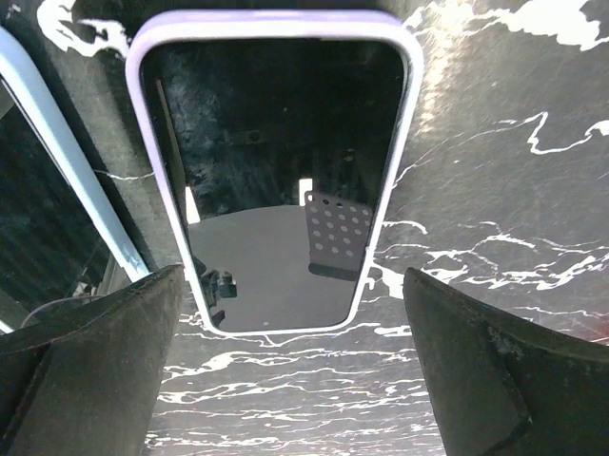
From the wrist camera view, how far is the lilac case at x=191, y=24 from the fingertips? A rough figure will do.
0.09 m
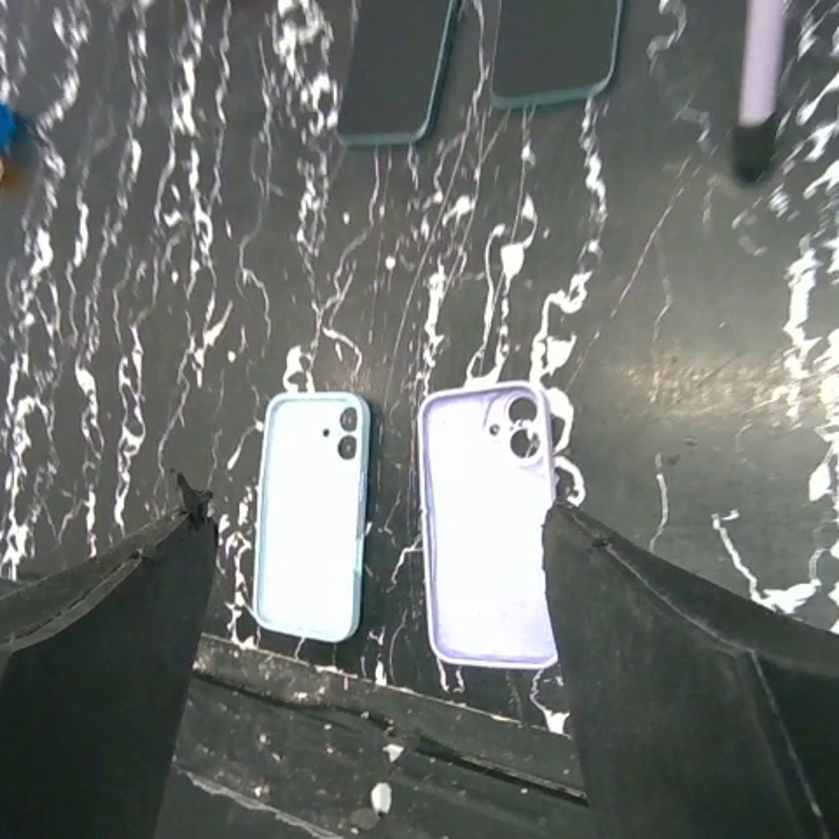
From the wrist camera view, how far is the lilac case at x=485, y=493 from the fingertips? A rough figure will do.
0.24 m
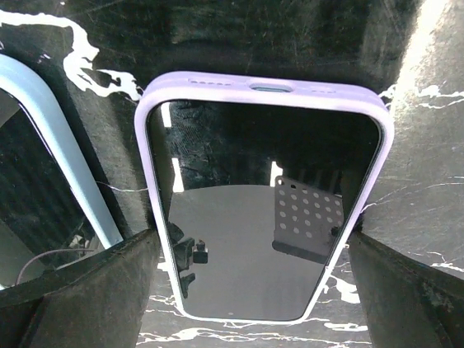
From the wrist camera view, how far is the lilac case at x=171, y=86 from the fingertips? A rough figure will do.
0.08 m
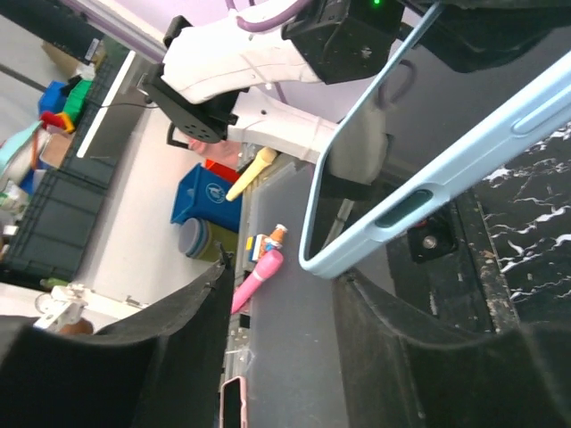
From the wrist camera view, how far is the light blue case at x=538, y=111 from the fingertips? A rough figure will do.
0.11 m
